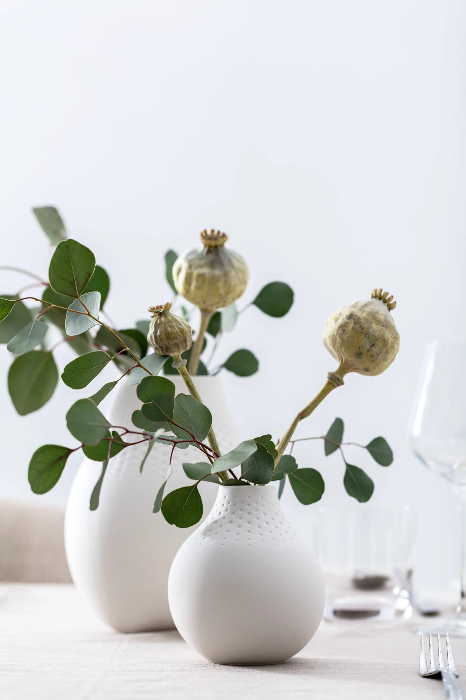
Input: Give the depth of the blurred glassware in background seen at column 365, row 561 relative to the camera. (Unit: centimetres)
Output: 87.1 cm.
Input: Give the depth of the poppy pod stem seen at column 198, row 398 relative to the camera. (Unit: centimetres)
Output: 67.6 cm.
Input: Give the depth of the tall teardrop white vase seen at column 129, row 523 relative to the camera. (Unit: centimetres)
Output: 74.5 cm.
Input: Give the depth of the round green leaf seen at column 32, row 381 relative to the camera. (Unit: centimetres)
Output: 83.3 cm.
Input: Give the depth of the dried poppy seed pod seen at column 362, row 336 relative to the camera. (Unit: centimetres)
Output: 64.0 cm.
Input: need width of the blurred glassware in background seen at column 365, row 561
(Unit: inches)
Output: Probably around 3.3 in.
